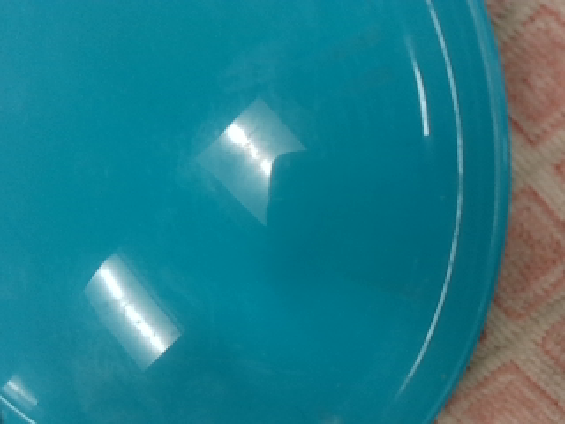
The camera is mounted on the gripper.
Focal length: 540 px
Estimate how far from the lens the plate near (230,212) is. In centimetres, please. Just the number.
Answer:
11.3
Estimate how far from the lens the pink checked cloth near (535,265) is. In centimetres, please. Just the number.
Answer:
9.4
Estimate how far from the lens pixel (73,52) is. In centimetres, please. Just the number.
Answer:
12.1
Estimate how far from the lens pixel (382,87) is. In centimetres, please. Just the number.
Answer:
9.7
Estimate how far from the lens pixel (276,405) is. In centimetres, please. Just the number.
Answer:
11.6
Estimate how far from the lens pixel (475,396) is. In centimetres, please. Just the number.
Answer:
10.1
